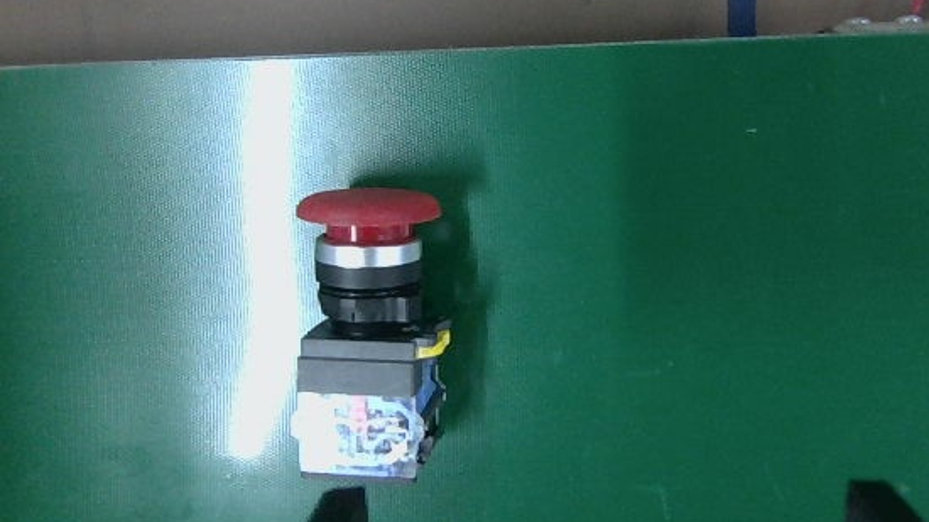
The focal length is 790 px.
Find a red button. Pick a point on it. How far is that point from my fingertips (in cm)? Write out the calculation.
Where the fingertips would meet: at (601, 502), depth ≈ 16.0 cm
Red button: at (358, 215), depth ≈ 21.2 cm
Ahead = object depth - fingertip depth = 21.2 - 16.0 = 5.2 cm
Right of the fingertips ≈ -6.2 cm
Down from the fingertips ≈ -5.9 cm
Total distance = √(ahead² + right² + down²) = √(5.2² + (-6.2)² + (-5.9)²) = 10.0 cm
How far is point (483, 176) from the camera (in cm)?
23.2
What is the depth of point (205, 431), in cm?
24.7
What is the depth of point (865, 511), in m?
0.135
